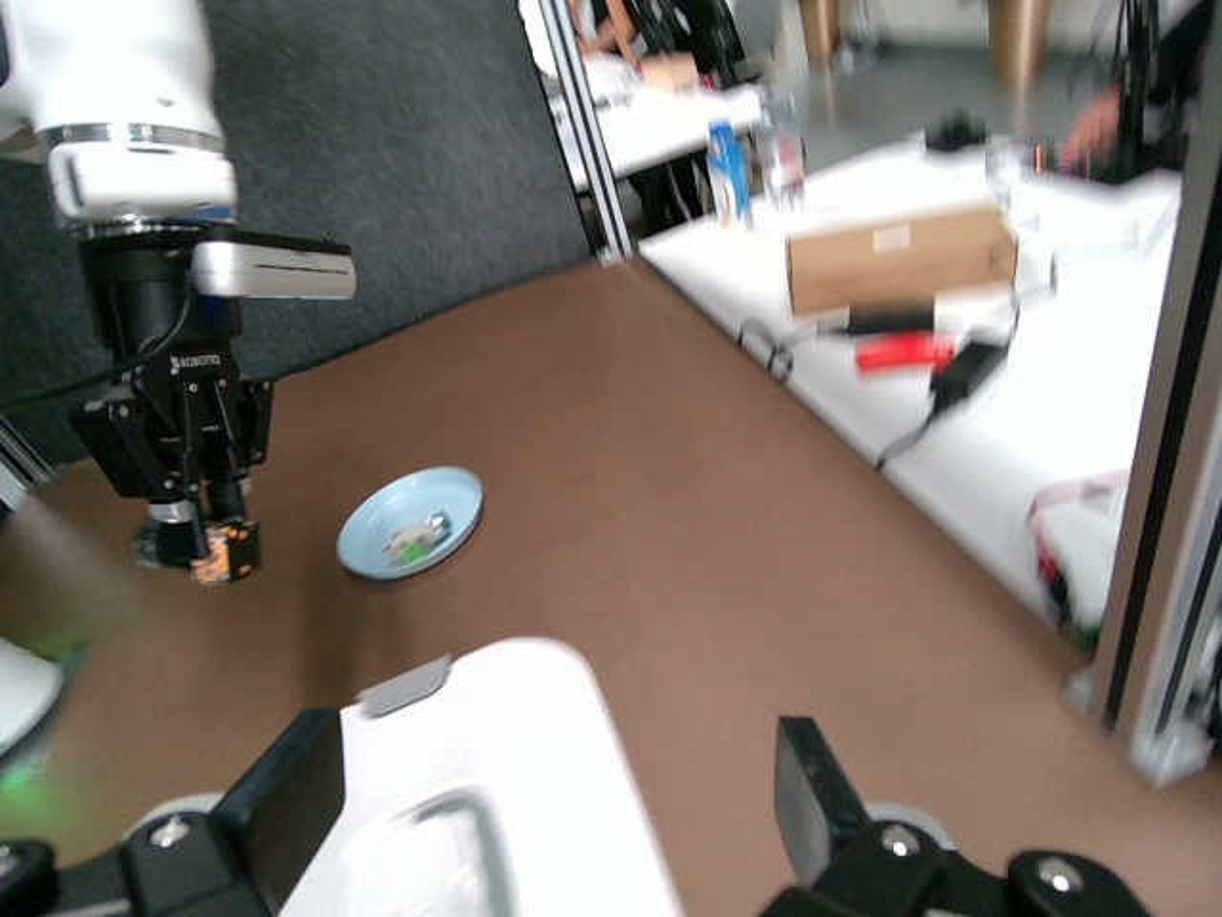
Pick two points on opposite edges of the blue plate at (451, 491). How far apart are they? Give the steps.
True size ≈ 18.6 cm
Opposite edges: (342, 564), (479, 485)
Size in pixels = √((479 - 342)² + (564 - 485)²) = 158 px
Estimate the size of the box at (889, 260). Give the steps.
True size ≈ 29.6 cm
Opposite edges: (789, 273), (1017, 245)
Size in pixels = √((1017 - 789)² + (273 - 245)²) = 230 px
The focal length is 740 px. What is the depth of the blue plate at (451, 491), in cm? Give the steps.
Distance = focal length × true size / size in pixels = 740 × 18.6 / 158 = 87.1 cm
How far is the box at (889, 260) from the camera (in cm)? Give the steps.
Distance = focal length × true size / size in pixels = 740 × 29.6 / 230 = 95.2 cm
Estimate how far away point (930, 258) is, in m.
0.994
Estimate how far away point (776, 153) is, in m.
1.376
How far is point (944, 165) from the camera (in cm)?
137.1
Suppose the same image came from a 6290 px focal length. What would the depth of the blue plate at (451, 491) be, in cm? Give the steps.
Distance = focal length × true size / size in pixels = 6290 × 18.6 / 158 = 740.5 cm
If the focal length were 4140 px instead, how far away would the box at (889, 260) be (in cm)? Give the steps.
Distance = focal length × true size / size in pixels = 4140 × 29.6 / 230 = 532.8 cm
